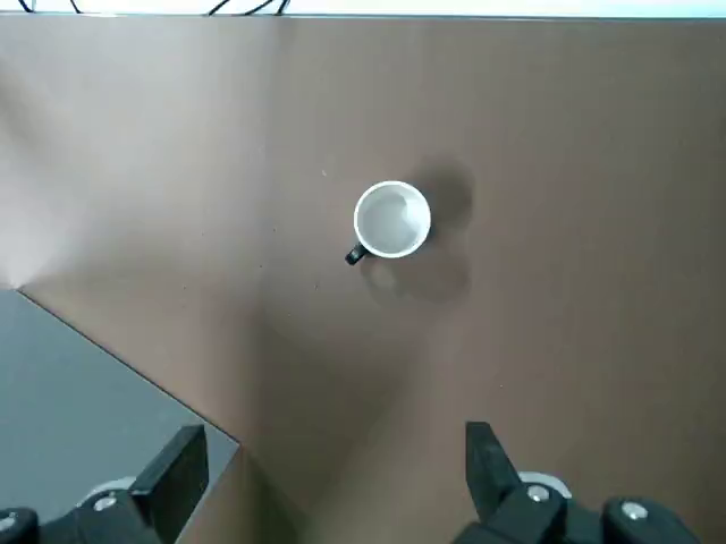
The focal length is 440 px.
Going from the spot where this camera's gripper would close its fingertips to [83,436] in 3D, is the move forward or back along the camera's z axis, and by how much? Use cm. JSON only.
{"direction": "forward", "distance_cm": 33.6}

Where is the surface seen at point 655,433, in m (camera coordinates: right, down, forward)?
(0.423, 0.233, 0.634)

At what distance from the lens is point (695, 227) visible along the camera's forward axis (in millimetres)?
624

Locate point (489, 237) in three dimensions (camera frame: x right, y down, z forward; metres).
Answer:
(0.178, -0.052, 0.626)

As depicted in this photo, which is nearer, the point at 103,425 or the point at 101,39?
the point at 103,425

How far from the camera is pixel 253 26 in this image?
615mm

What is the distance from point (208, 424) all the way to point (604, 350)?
0.582 m

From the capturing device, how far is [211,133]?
2.039ft

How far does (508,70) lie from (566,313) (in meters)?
0.355

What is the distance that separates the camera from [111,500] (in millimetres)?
101

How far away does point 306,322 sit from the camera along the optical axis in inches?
24.86

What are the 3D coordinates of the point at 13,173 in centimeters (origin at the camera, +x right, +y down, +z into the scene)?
(-50.3, -14.3, 62.4)

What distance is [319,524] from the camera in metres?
0.641

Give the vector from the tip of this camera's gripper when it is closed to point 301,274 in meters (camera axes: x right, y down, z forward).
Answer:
(-0.082, -0.053, 0.473)

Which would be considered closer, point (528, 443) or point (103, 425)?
point (103, 425)

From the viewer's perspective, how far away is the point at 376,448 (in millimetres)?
637

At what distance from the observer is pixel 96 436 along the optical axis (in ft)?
1.646

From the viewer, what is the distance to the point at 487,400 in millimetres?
634

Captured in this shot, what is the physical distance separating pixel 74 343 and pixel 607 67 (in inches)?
33.11

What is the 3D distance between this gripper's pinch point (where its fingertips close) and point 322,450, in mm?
525

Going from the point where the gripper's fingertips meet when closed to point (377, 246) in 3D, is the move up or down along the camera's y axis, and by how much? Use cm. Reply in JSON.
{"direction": "up", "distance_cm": 9.1}

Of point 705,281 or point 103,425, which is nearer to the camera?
point 103,425

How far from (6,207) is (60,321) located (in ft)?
0.592

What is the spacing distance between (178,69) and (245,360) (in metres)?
0.426

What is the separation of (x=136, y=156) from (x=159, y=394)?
340 millimetres
